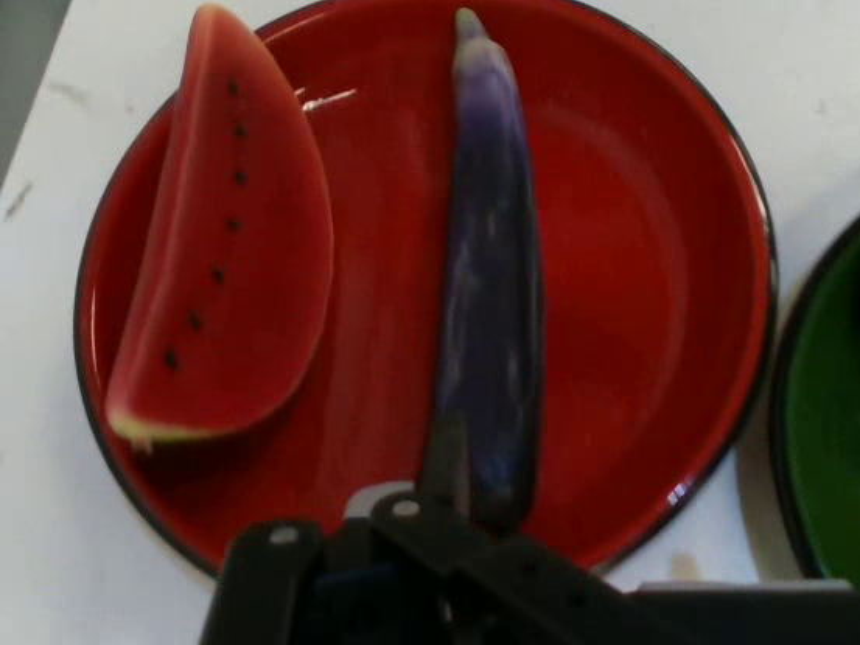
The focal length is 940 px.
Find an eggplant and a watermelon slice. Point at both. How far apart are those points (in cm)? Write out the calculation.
Eggplant: pixel (490, 272), depth ≈ 31.9 cm
Watermelon slice: pixel (224, 232), depth ≈ 30.8 cm
Gap in the image plane ≈ 8.8 cm
Depth gap = 31.9 - 30.8 = 1.1 cm
Straight-line distance = sqrt(gap in the image plane^2 + depth gap^2) = sqrt(8.8^2 + 1.1^2) = 8.9 cm
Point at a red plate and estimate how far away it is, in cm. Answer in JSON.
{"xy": [655, 241], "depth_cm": 35.6}
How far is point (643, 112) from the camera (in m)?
0.363
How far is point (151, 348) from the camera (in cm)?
27.5
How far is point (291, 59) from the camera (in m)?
0.379
